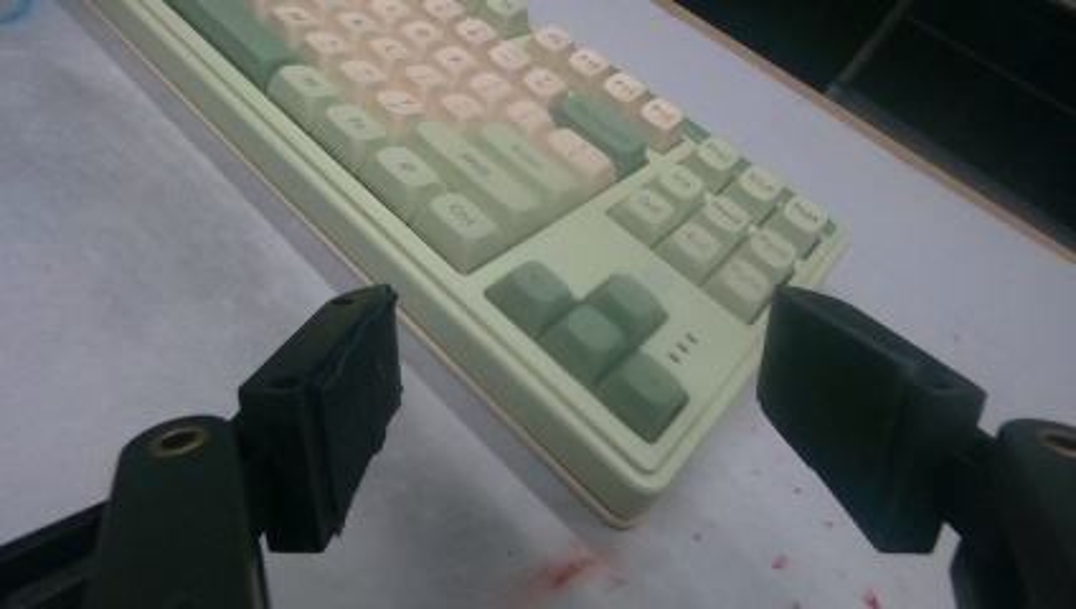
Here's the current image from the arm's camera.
The distance from the camera to the arrow keys is 5.5 inches.
One of the arrow keys is approximately 0.7 inches in width.
